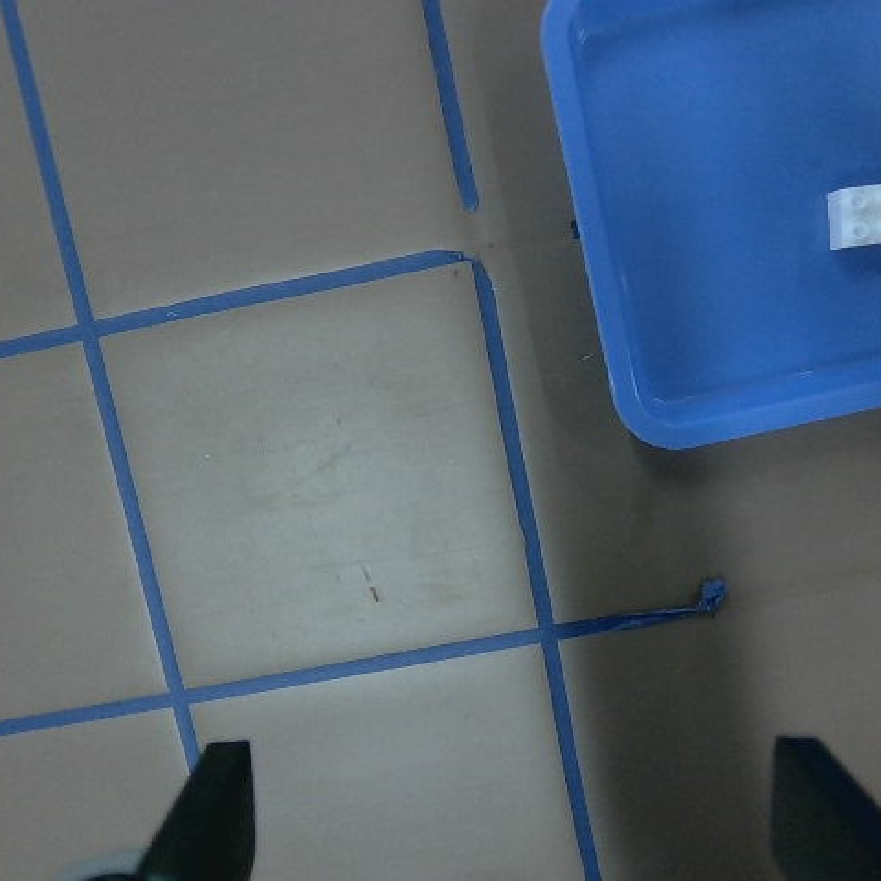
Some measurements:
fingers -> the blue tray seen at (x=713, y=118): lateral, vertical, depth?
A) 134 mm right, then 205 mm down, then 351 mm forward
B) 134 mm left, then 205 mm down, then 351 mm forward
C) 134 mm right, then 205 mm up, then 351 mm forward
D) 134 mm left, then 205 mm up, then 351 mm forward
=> C)
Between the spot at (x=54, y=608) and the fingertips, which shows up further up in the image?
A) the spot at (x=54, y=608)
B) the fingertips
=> A)
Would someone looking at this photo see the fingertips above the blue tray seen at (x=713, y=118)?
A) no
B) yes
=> A)
